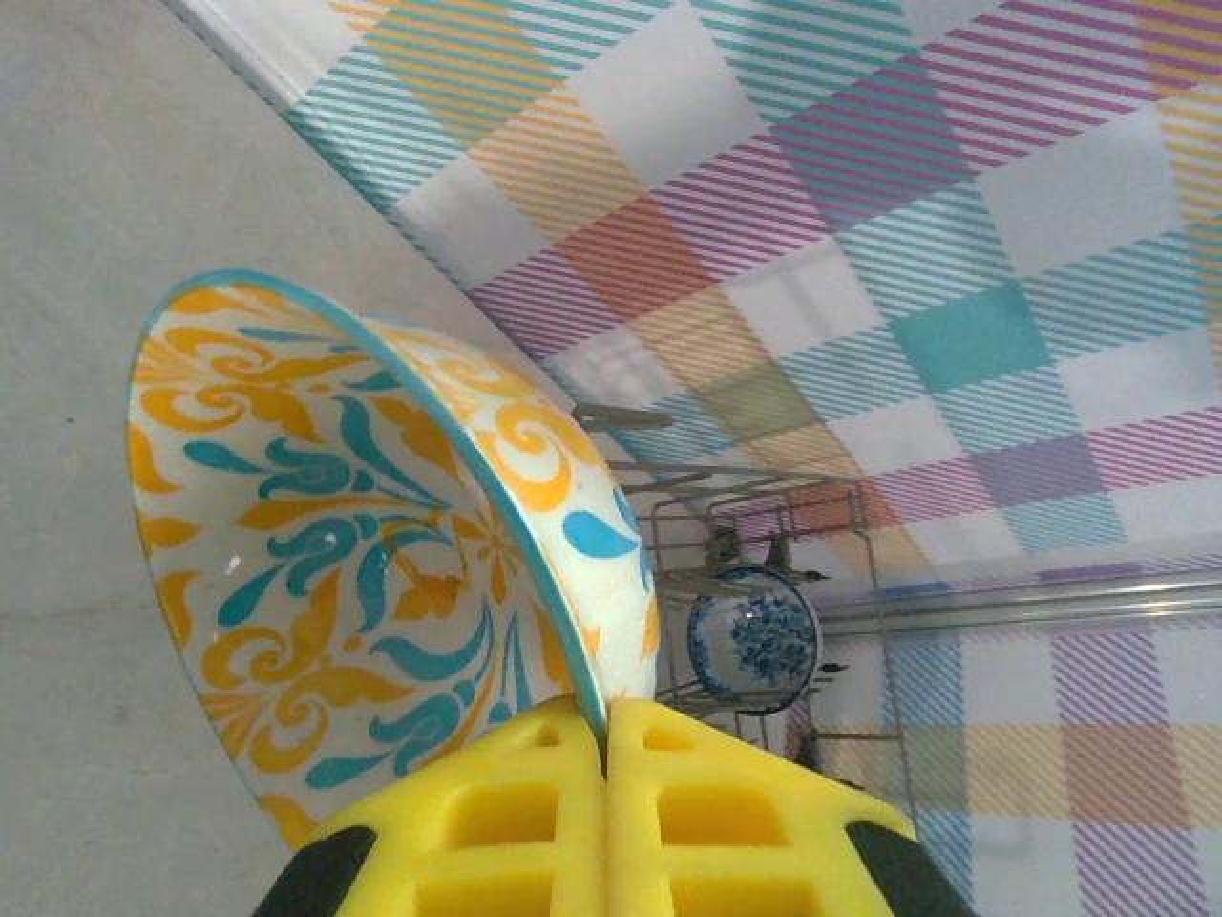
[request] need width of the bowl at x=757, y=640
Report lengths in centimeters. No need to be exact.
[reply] About 11 cm, judging by the image.
